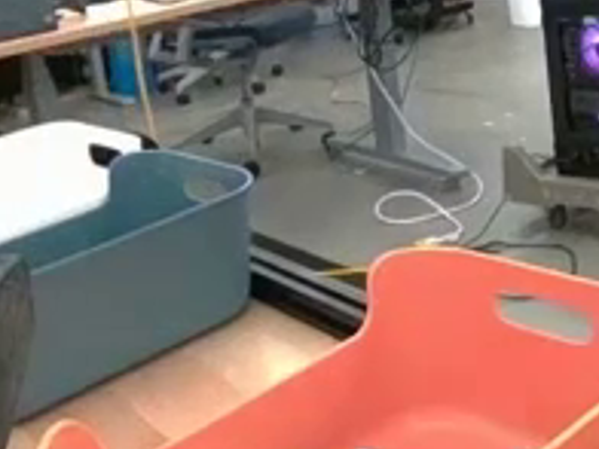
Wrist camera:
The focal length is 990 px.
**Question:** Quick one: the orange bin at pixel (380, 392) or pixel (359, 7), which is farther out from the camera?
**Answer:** pixel (359, 7)

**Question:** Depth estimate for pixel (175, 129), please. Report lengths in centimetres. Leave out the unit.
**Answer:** 380

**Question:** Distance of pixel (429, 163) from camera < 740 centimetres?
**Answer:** yes

